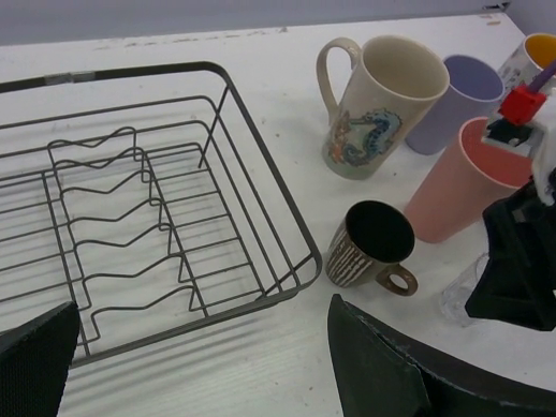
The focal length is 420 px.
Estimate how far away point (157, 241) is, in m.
0.44
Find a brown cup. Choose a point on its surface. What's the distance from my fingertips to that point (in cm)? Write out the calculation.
Where the fingertips would meet: at (202, 329), depth ≈ 14.8 cm
Brown cup: at (372, 240), depth ≈ 42.2 cm
Forward = object depth - fingertip depth = 42.2 - 14.8 = 27.4 cm
Right of the fingertips ≈ 15.7 cm
Down from the fingertips ≈ -4.5 cm
Distance = √(forward² + right² + down²) = √(27.4² + 15.7² + (-4.5)²) = 31.9 cm
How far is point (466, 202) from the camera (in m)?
0.41
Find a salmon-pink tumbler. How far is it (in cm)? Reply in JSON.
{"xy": [474, 174], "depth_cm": 37.7}
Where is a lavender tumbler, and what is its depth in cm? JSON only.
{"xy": [474, 91], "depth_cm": 50.0}
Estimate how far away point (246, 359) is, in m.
0.40
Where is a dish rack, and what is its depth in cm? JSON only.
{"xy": [79, 233], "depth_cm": 43.1}
